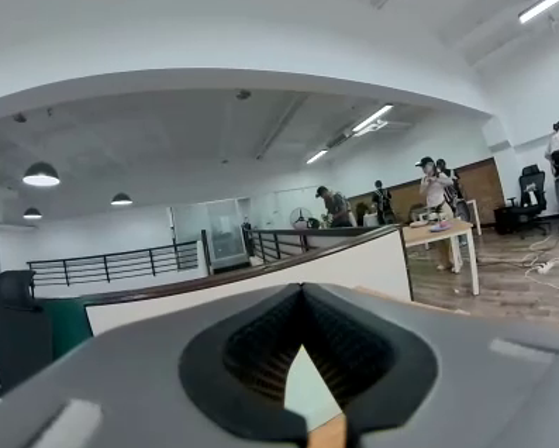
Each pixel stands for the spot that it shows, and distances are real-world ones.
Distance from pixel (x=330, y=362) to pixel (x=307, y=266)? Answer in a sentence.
I'd say 3.5 feet.

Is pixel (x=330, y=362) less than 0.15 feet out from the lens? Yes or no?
no

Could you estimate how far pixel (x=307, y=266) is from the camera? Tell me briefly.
Roughly 3.7 feet from the viewpoint.

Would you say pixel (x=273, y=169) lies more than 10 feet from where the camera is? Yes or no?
yes

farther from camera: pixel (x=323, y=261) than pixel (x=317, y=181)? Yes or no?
no

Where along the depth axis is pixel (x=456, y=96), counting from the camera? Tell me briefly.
Approximately 5.9 feet.

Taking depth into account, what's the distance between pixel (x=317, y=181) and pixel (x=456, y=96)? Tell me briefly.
About 12.0 feet.

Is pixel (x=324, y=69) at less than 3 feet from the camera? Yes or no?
no

